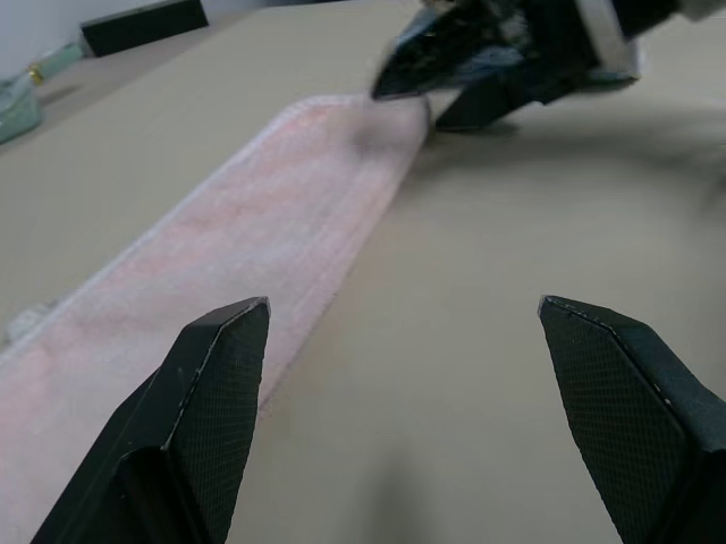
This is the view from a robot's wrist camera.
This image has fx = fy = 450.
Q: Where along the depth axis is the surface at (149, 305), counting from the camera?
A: about 20.3 cm
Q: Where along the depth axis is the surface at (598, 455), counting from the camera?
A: about 7.9 cm
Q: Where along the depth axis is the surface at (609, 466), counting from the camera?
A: about 7.5 cm
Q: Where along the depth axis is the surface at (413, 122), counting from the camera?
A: about 28.8 cm
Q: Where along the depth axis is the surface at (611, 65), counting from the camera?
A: about 21.1 cm
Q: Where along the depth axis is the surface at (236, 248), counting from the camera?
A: about 22.6 cm
